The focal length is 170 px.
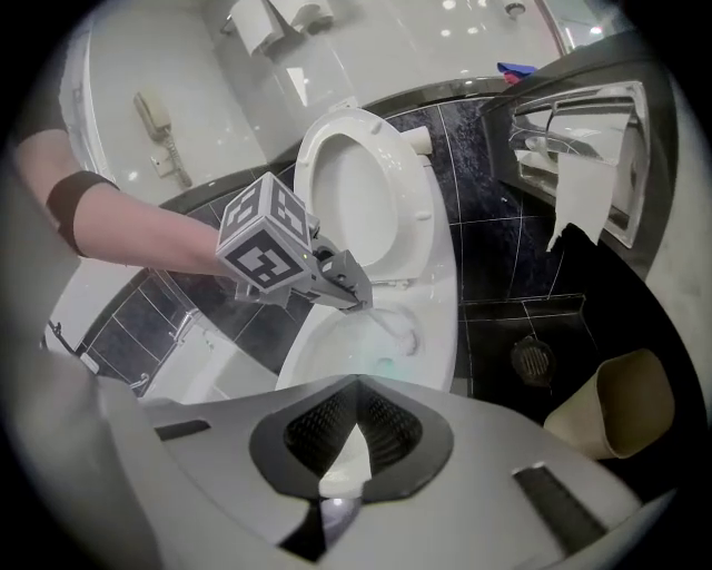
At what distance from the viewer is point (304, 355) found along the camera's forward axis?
1.294 feet

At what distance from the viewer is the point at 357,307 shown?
0.880 ft

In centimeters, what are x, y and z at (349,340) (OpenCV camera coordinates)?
(-2.4, 16.8, 52.1)

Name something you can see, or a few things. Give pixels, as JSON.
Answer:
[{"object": "round drain", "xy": [534, 355]}, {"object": "paper holder", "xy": [582, 151]}]

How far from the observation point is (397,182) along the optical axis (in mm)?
296

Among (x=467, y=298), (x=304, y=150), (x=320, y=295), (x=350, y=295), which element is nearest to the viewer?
(x=320, y=295)

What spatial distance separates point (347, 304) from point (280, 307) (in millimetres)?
517

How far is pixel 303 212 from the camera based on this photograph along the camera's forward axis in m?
0.17

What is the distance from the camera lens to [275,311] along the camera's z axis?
2.094ft

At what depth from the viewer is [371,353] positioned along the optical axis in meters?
0.53

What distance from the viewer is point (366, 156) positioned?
1.030 feet

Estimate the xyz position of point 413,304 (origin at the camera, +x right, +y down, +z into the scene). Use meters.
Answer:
(0.133, 0.041, 0.388)

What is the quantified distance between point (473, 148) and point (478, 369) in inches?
30.14

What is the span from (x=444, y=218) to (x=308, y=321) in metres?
0.49

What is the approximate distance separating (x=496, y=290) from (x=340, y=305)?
0.78m

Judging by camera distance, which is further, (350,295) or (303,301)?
(303,301)

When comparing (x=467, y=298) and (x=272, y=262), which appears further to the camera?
(x=467, y=298)

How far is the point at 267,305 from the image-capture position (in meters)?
0.61
